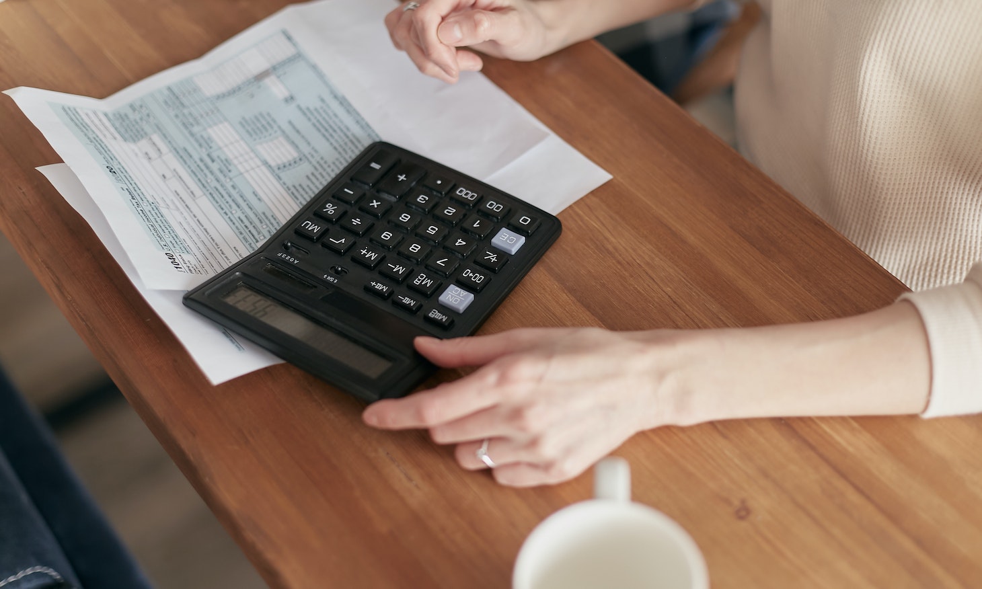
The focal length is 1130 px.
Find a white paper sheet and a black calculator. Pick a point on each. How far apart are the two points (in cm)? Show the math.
White paper sheet: at (168, 303), depth ≈ 83.7 cm
Black calculator: at (381, 271), depth ≈ 85.0 cm
Gap in the image plane ≈ 15.8 cm
Depth gap = 85.0 − 83.7 = 1.3 cm
Distance = √(gap in the image plane² + depth gap²) = √(15.8² + 1.3²) = 15.9 cm
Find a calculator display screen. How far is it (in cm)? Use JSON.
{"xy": [307, 331], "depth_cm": 81.6}
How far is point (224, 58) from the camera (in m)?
1.048
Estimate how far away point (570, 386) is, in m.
0.763
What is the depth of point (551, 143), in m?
0.984
